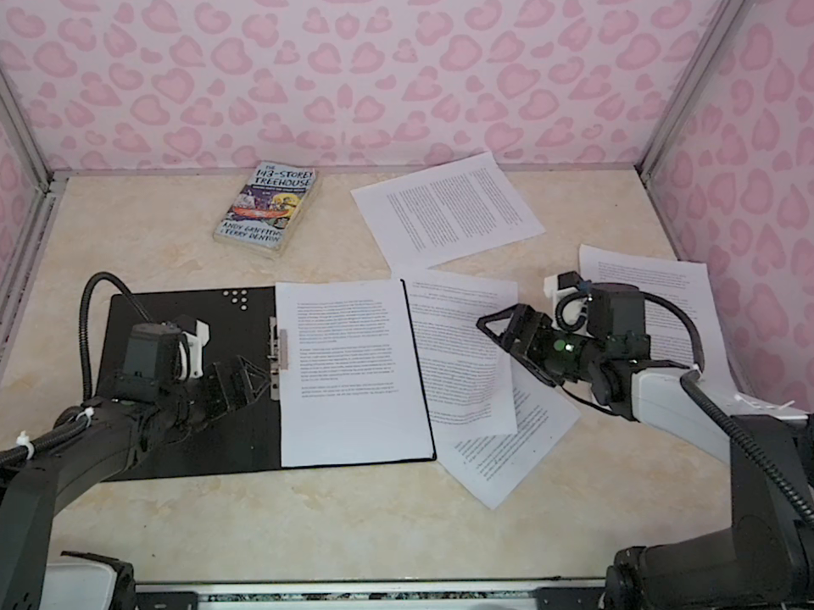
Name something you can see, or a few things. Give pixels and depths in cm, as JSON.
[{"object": "colourful paperback book", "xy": [262, 213], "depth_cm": 113.3}, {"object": "printed sheet at back", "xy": [460, 207], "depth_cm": 118.1}]
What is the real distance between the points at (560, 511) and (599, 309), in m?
0.288
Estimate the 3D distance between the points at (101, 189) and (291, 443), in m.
0.626
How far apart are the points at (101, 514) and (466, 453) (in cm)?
49.8
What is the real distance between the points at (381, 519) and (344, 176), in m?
0.620
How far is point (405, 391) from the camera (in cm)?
93.8
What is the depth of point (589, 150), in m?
1.249
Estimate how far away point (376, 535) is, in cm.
81.7
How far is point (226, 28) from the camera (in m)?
1.040
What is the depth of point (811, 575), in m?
0.430
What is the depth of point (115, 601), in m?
0.654
